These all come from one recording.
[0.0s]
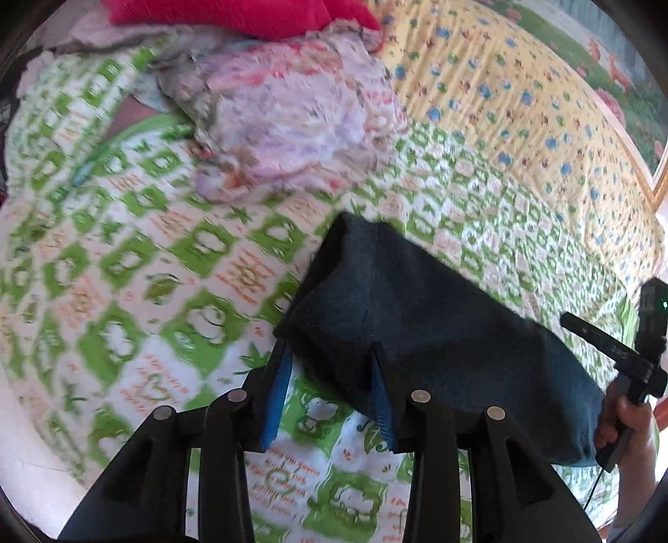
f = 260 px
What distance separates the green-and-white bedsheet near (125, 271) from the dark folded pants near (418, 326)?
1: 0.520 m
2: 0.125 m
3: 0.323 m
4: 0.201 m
4
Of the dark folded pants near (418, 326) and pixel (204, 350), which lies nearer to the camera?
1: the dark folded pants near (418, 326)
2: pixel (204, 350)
2
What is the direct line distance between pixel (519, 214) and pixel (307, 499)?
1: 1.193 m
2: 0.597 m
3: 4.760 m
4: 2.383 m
2
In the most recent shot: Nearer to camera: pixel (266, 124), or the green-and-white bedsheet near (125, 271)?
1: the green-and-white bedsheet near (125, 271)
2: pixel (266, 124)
1
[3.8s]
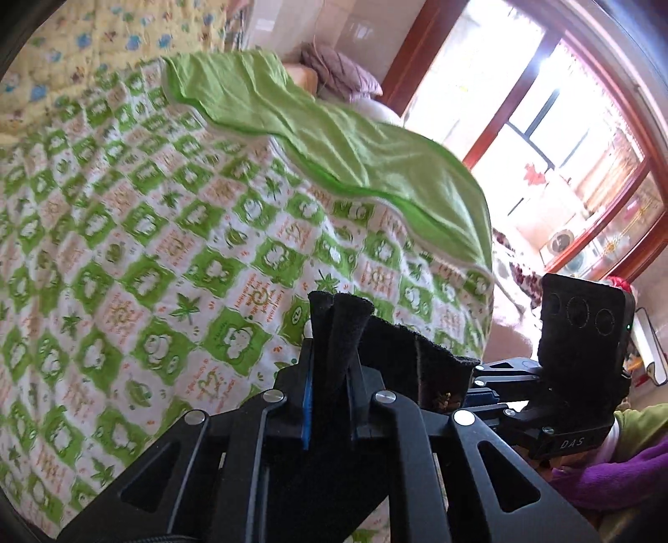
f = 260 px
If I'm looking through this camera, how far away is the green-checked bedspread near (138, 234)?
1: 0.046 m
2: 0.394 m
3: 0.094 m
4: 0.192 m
4
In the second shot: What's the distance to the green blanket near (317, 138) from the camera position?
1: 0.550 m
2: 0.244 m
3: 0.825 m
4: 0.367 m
4
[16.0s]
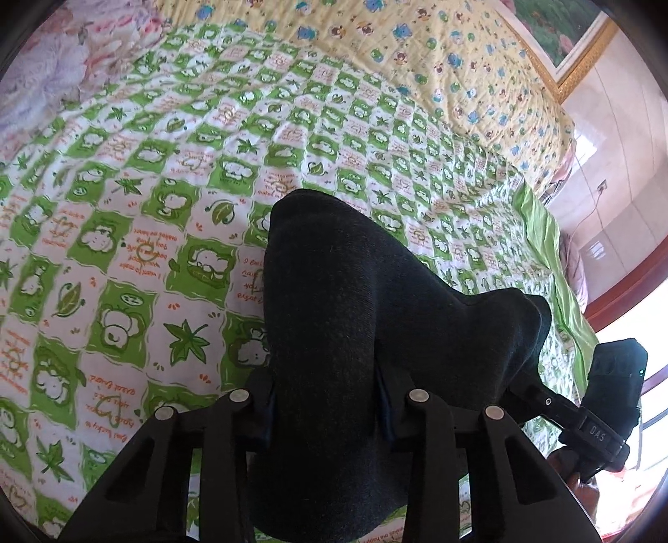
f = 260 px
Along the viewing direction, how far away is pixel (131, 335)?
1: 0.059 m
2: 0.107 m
2
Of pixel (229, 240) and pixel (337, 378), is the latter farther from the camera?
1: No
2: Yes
1
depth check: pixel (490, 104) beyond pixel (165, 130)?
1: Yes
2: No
1
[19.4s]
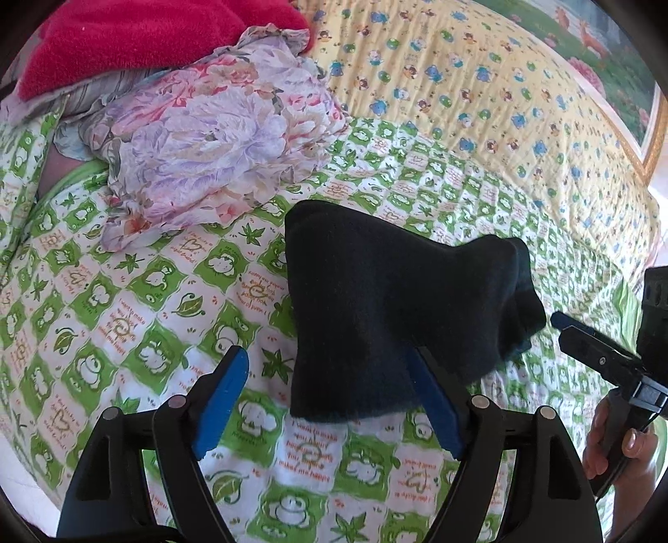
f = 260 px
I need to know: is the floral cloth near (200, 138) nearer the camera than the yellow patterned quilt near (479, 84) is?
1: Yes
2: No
1
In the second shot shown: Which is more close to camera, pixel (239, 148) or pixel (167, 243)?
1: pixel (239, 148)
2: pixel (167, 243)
2
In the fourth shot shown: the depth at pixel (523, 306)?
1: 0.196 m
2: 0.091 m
1
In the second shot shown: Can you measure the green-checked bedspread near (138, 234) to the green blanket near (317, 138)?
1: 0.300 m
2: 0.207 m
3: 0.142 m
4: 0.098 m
1
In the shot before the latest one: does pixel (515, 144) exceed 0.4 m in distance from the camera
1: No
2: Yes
2
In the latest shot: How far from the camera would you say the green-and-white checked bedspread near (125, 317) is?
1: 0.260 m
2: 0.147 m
2
